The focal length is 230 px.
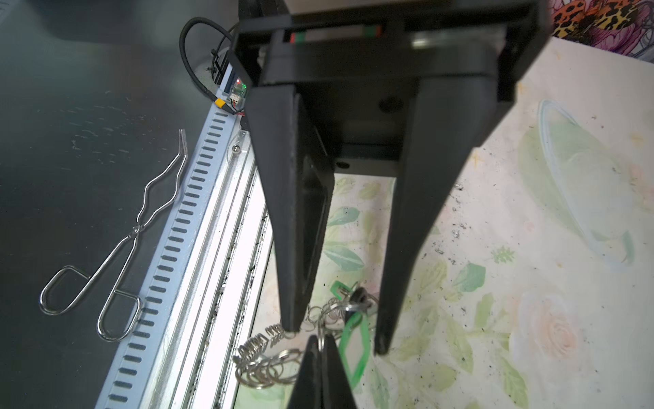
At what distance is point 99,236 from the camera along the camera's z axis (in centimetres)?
26.7

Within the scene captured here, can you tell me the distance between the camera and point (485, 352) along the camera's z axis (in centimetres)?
27.3

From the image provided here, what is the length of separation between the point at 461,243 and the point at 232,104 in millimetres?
368

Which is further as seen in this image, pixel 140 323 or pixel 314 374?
pixel 140 323

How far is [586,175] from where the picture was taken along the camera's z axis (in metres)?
0.370

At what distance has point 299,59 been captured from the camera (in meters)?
0.074

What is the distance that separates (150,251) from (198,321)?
97 mm

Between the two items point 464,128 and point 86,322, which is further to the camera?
point 86,322

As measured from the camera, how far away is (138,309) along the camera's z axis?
24.6 cm

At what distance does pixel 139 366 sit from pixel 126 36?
43.9cm

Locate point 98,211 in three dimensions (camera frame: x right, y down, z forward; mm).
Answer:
(-269, -3, 276)

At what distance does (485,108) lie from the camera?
0.194 ft

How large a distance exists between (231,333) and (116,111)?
32.2cm

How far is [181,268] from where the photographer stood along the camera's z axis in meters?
0.268

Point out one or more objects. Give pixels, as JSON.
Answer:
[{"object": "dark key", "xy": [358, 295]}, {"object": "green tag", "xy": [353, 341]}]

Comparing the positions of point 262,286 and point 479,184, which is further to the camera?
point 479,184

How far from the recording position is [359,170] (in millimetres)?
125

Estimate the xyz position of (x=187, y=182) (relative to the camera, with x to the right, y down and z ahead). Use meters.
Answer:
(-0.174, -0.039, 0.298)
